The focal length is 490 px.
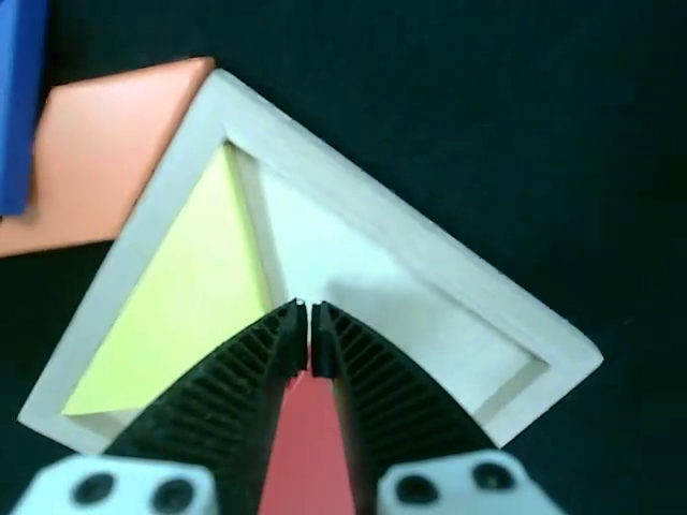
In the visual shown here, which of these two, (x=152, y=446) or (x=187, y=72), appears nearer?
(x=152, y=446)

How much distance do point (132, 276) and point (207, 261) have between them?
2.1cm

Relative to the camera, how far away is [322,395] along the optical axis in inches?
5.71

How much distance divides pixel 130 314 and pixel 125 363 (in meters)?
0.02

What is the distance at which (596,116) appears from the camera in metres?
0.11

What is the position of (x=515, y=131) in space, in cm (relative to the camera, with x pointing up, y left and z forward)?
(2.8, -4.2, 11.5)

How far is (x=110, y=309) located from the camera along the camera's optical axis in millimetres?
135

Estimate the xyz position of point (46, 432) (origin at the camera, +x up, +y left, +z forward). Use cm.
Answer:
(-5.8, 9.2, 15.4)

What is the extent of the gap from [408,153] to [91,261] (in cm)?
8.8

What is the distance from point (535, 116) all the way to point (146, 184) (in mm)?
94

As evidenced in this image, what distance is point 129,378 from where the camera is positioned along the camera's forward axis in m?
0.14

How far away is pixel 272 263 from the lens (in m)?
0.13

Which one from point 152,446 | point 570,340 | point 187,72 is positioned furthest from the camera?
point 570,340

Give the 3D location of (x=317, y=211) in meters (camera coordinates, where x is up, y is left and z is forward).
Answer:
(0.010, 0.005, 0.123)

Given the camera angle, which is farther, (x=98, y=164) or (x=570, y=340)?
(x=570, y=340)

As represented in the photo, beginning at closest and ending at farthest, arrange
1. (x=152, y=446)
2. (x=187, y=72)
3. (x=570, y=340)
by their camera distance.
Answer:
(x=152, y=446)
(x=187, y=72)
(x=570, y=340)

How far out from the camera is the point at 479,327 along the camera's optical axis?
0.14m

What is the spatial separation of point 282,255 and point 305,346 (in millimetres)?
24

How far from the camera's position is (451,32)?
0.11 metres

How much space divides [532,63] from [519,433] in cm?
11.0

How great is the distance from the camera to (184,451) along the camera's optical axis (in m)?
0.08

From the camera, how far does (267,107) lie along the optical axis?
0.368 feet
